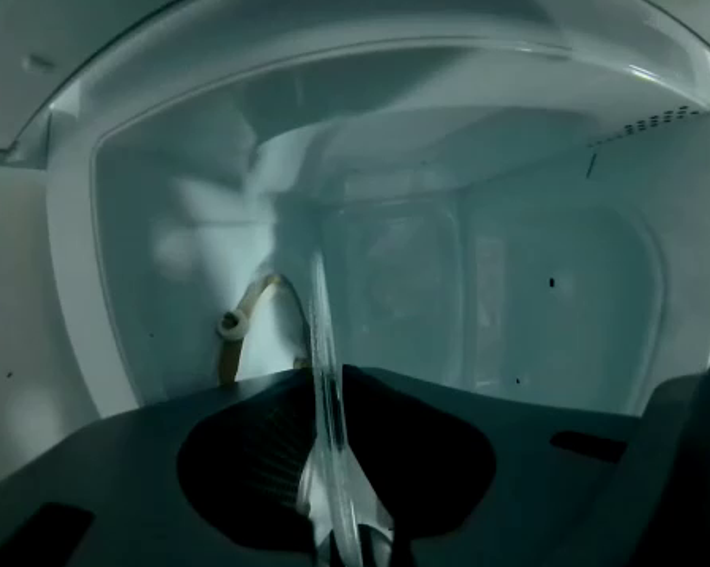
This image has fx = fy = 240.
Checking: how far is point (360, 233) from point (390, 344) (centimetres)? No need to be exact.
~13 centimetres
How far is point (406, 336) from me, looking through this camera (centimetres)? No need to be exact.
Estimated at 28 centimetres.
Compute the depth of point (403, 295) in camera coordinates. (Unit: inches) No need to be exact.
That's 11 inches.
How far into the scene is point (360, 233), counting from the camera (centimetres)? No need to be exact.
That's 25 centimetres.
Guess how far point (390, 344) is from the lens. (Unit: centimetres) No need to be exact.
Estimated at 28 centimetres.
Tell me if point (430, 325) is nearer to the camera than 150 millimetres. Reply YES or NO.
NO
